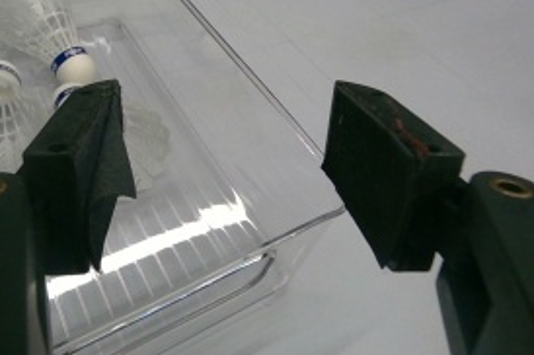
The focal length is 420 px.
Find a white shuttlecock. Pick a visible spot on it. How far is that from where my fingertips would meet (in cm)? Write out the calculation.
Where the fingertips would meet: pixel (223, 122), depth ≈ 10.8 cm
White shuttlecock: pixel (24, 0), depth ≈ 26.7 cm
Forward = object depth - fingertip depth = 26.7 - 10.8 = 15.9 cm
Right of the fingertips ≈ -11.9 cm
Down from the fingertips ≈ -8.4 cm
Distance = √(forward² + right² + down²) = √(15.9² + (-11.9)² + (-8.4)²) = 21.6 cm
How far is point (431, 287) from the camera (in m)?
0.233
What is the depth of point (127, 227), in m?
0.229
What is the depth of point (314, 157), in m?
0.180
